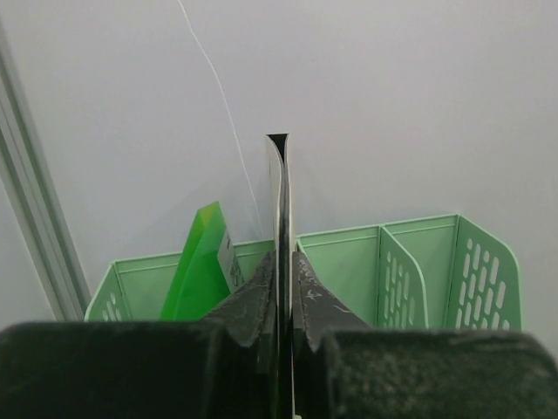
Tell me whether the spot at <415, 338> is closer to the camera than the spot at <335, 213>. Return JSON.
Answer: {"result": true}
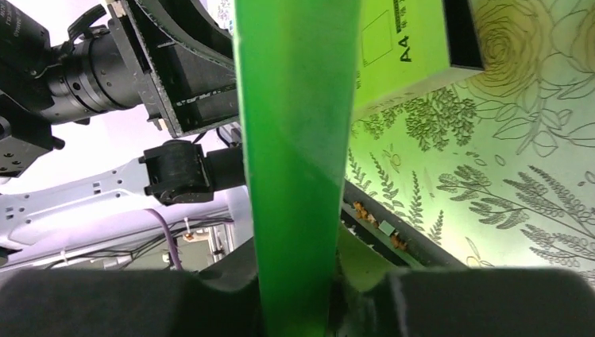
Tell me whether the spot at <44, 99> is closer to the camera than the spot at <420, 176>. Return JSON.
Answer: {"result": false}
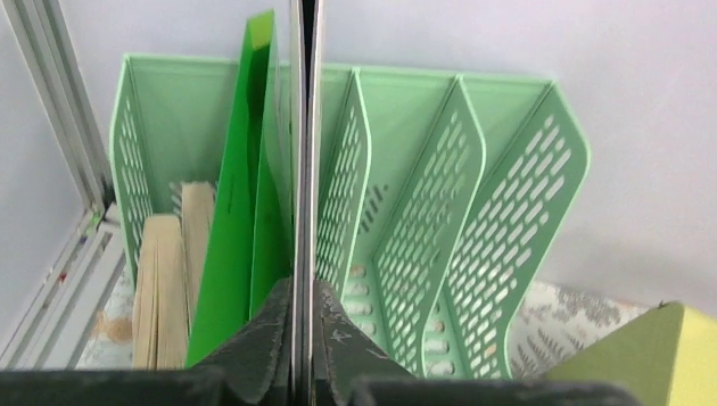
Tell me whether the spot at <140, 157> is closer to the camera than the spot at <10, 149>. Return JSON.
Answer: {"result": true}
